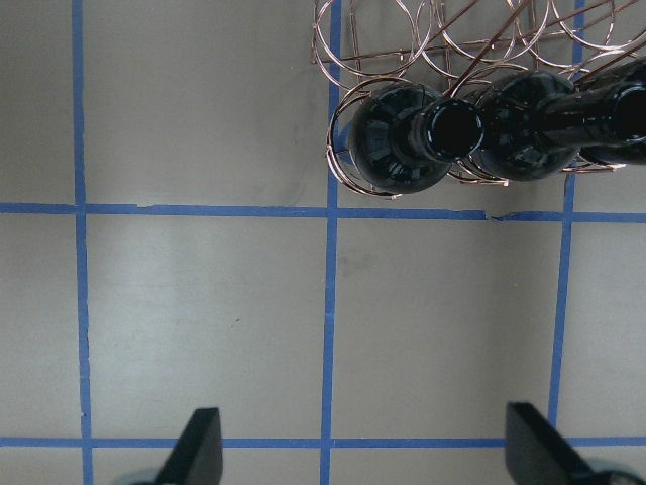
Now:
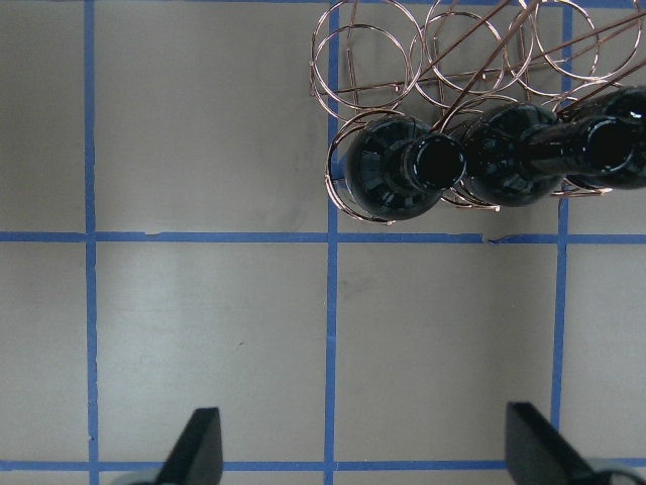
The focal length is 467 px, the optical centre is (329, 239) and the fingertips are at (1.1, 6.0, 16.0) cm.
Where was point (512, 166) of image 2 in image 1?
[526, 137]
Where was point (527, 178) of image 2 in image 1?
[542, 150]
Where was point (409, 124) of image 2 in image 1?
[417, 91]
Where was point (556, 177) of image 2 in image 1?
[572, 149]
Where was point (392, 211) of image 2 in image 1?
[397, 184]
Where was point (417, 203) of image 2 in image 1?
[424, 176]
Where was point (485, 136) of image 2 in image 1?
[496, 106]
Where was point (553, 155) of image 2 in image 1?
[574, 124]
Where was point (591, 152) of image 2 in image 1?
[616, 120]
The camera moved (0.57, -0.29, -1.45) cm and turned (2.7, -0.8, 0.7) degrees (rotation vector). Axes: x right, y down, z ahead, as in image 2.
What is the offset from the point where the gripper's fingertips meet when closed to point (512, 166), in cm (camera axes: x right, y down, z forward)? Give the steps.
Same point in image 1: (526, 137)
Lens distortion: small
Without the rotation = (526, 137) rotated by (-2.7, 0.8, -0.7) degrees = (531, 157)
Parallax in x = 531 − 512 = 19 px
Pixels from centre = 531 − 329 = 202 px
Depth = (focal length × move right − pixels from centre × move ahead) / parallax = (467 × 0.57 − 202 × (-1.45)) / 19 = (266.19 − (-292.9)) / 19 = 559.09 / 19 = 29.4 cm
Right of the camera = (x − centre x) × depth / focal length = (512 − 329) × 29.4 / 467 = 11.5 cm
Down from the camera = (y − centre y) × depth / focal length = (166 − 239) × 29.4 / 467 = -4.6 cm
Offset = (right, down, depth) − fingertips = (11.5, -4.6, 29.4) − (1.1, 6.0, 16.0) = (10.4, -10.6, 13.4) cm
Would closing now pinch that exact spot? no
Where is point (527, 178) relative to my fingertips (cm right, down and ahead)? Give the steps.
Same point in image 1: (542, 150)
Lens distortion: small
Without the rotation = (542, 150) rotated by (-2.7, 0.8, -0.7) degrees = (547, 169)
Parallax in x = 547 − 527 = 20 px
Pixels from centre = 547 − 329 = 218 px
Depth = (focal length × move right − pixels from centre × move ahead) / parallax = (467 × 0.57 − 218 × (-1.45)) / 20 = (266.19 − (-316.1)) / 20 = 582.29 / 20 = 29.1 cm
Right of the camera = (x − centre x) × depth / focal length = (527 − 329) × 29.1 / 467 = 12.3 cm
Down from the camera = (y − centre y) × depth / focal length = (178 − 239) × 29.1 / 467 = -3.8 cm
Offset = (right, down, depth) − fingertips = (12.3, -3.8, 29.1) − (1.1, 6.0, 16.0) = (11.2, -9.8, 13.1) cm
Would closing now pinch that exact spot? no
